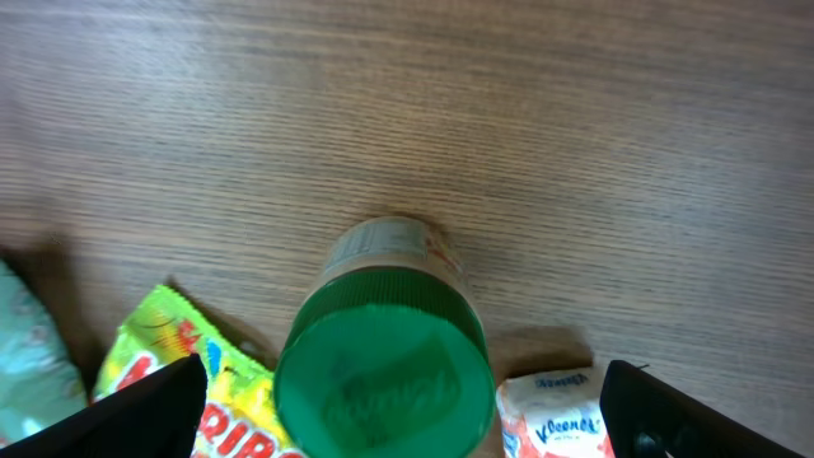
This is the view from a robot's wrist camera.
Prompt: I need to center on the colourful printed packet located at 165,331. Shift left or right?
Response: left

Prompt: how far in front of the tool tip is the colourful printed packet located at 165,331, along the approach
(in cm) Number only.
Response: 9.0

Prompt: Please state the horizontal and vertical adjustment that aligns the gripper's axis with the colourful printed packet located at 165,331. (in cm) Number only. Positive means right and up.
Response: [-11.7, -5.9]

